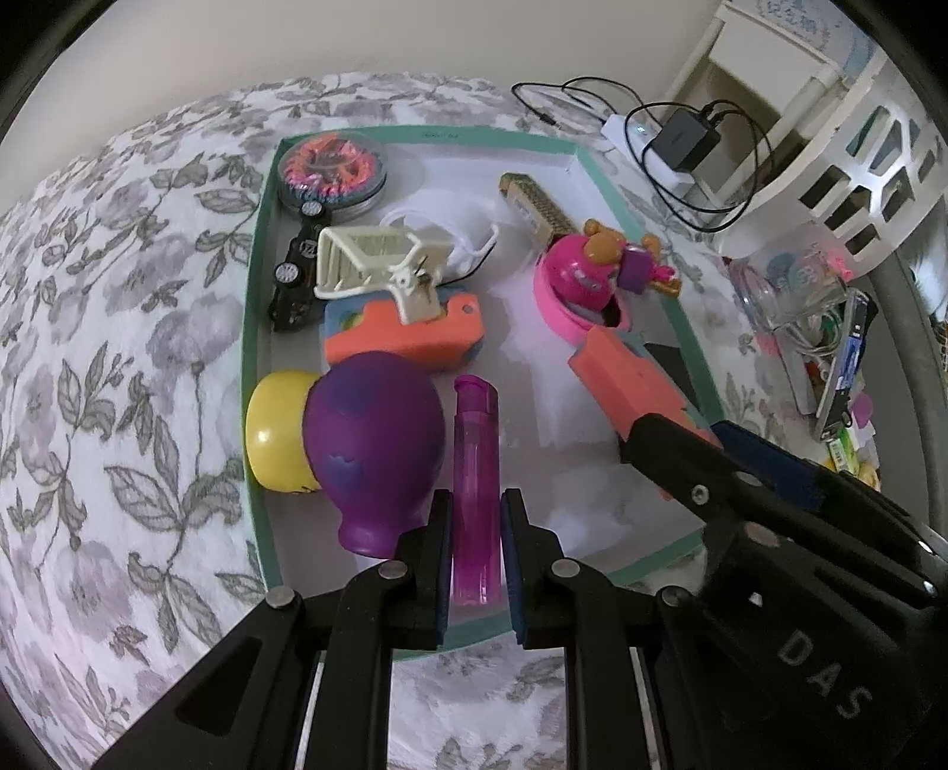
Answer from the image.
depth reading for the purple lighter at pixel (475, 418)	13 cm
